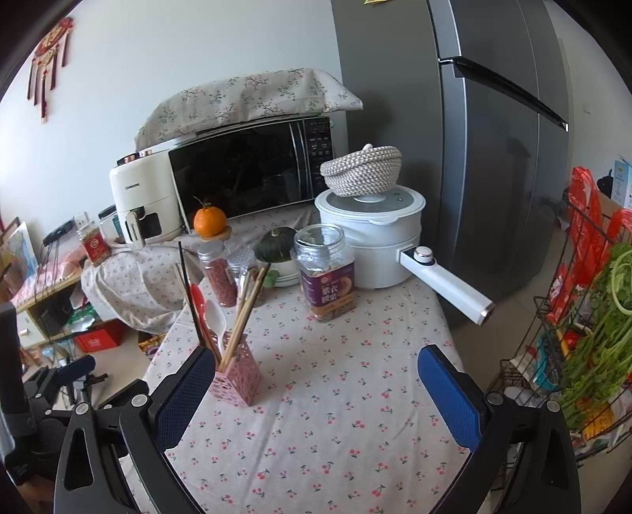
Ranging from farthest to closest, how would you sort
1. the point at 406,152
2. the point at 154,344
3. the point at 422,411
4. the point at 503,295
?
the point at 503,295 → the point at 154,344 → the point at 406,152 → the point at 422,411

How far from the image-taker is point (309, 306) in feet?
1.524

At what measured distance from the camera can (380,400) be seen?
1.046 ft

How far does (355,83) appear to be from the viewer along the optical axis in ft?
2.121

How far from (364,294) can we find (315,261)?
16.8 cm

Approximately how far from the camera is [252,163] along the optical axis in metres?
0.570

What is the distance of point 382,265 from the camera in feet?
1.524

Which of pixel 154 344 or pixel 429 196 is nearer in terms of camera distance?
pixel 429 196

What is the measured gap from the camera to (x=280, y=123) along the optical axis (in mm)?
529

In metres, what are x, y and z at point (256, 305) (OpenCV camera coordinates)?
(-0.132, 0.060, 0.511)

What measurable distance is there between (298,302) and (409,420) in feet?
1.063

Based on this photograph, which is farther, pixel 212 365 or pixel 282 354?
pixel 282 354

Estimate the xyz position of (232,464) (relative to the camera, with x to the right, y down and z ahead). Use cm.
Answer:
(-11.9, 25.8, 24.8)

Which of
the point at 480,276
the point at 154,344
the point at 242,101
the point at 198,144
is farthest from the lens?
the point at 154,344

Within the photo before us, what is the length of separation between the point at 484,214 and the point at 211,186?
70.7 cm

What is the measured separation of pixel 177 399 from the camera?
0.072 m

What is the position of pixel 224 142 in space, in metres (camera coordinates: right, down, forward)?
(-0.237, -0.344, 0.515)

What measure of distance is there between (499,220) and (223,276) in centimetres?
72.0

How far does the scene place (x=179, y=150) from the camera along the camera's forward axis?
0.483 meters

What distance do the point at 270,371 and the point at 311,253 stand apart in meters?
0.208

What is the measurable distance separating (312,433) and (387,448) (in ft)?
0.343

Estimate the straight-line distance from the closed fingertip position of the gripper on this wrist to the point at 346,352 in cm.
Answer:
29.0

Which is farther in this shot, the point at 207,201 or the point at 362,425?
the point at 207,201

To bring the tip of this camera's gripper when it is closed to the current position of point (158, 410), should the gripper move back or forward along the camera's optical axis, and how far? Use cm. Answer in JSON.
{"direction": "back", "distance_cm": 6.9}

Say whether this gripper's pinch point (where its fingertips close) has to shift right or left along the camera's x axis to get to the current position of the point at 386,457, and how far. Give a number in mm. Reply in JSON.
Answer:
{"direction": "right", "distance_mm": 88}

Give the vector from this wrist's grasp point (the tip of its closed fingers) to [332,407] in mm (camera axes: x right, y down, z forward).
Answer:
(21, 152, 191)

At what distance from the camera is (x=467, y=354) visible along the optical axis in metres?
0.659
